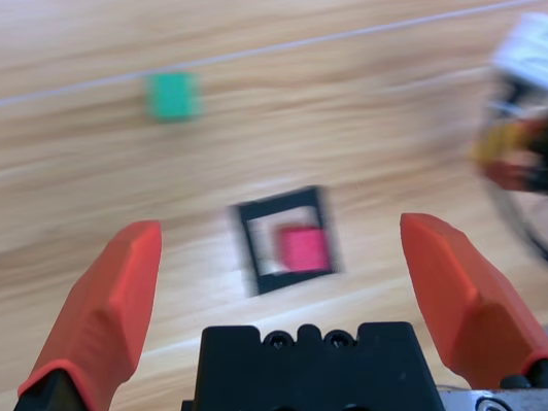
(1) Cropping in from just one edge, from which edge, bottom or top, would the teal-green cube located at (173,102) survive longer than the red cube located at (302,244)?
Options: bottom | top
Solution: bottom
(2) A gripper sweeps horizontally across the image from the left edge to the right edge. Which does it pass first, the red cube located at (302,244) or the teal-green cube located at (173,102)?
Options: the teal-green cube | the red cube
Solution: the teal-green cube
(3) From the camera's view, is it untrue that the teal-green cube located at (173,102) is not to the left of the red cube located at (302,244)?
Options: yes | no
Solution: yes
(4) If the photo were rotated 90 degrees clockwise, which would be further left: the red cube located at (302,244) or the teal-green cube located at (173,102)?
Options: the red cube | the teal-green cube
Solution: the red cube
